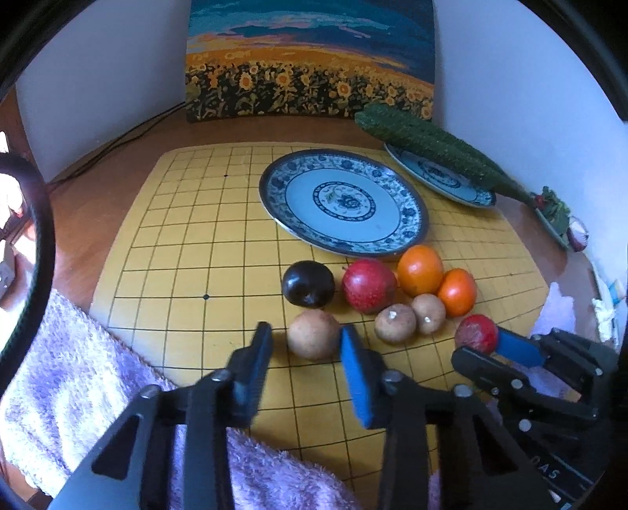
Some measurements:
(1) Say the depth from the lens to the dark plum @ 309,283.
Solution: 5.0 inches
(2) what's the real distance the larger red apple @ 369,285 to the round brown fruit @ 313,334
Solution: 1.6 inches
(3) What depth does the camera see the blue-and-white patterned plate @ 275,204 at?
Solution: 7.1 inches
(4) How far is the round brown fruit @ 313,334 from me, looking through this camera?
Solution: 4.3 inches
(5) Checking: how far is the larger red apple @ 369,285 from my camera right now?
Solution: 4.9 inches
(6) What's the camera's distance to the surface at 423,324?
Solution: 4.9 inches
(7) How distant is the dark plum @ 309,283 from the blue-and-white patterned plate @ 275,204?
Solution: 3.2 inches
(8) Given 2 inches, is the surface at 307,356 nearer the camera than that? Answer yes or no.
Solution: no
